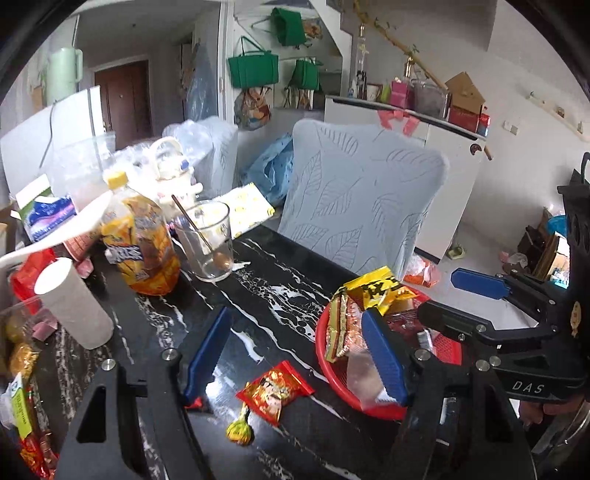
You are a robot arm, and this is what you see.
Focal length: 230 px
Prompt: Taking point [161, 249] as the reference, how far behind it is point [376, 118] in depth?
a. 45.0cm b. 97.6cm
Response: b

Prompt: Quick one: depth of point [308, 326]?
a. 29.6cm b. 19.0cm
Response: a

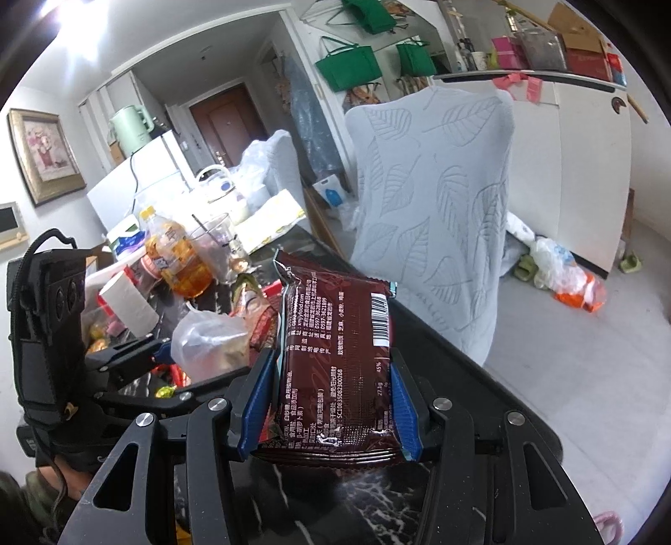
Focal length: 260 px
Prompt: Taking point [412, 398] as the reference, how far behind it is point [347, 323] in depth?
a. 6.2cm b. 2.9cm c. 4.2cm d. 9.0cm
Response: b

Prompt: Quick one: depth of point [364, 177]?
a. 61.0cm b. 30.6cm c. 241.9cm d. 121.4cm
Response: a

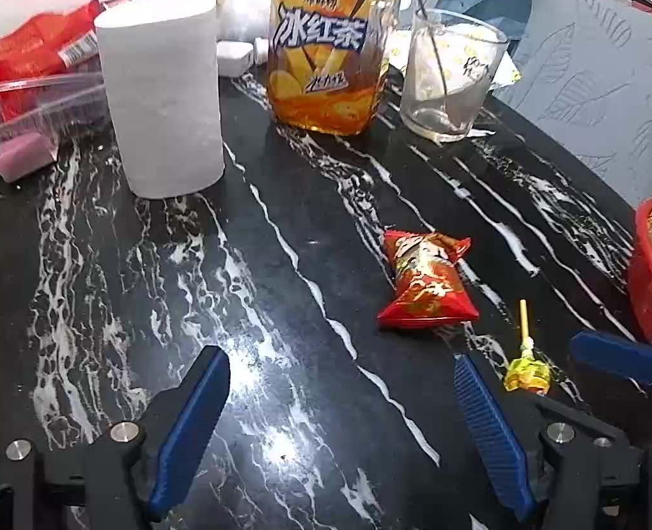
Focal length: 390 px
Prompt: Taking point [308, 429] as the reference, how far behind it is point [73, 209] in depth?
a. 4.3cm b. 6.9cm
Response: b

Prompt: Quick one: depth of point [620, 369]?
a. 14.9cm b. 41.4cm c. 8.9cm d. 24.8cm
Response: a

